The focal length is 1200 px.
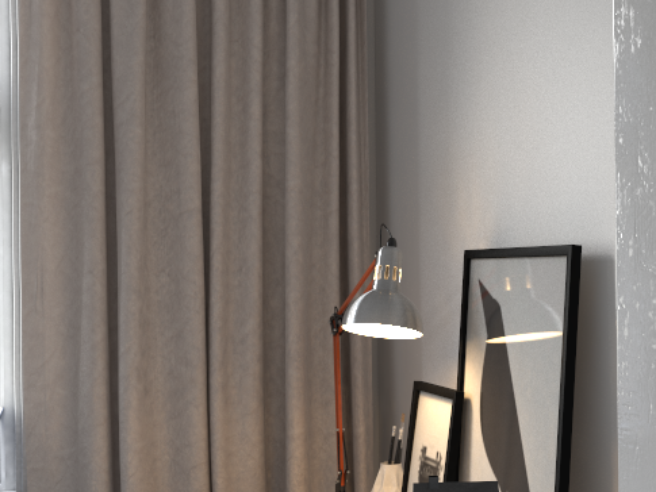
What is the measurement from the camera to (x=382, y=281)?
242cm

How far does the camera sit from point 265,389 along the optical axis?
3.02 m

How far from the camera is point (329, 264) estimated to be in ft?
9.91

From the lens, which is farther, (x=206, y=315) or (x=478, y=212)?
(x=206, y=315)

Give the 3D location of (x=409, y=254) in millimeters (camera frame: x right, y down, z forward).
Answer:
(199, 22, 2927)

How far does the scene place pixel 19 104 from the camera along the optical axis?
295 cm

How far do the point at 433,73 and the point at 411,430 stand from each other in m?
0.81

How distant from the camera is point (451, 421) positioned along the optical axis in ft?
7.74

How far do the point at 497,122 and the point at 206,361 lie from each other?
989mm

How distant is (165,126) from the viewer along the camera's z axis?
2953 mm

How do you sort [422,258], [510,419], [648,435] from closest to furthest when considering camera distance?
[648,435] < [510,419] < [422,258]

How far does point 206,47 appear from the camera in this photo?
3.03 m

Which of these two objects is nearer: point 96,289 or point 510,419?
point 510,419

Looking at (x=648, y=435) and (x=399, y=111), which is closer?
(x=648, y=435)

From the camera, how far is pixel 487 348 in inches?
90.0

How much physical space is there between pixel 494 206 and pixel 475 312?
22 centimetres

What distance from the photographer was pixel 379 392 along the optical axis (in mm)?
3172

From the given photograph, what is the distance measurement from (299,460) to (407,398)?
30 cm

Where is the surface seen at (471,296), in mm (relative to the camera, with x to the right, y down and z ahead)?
(287, 102, 2385)

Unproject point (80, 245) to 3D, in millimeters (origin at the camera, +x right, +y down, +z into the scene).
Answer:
(-576, -1, 2884)

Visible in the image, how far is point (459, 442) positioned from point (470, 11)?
0.90 metres

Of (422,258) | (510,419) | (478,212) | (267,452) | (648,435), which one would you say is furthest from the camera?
(267,452)

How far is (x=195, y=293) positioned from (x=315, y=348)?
332mm
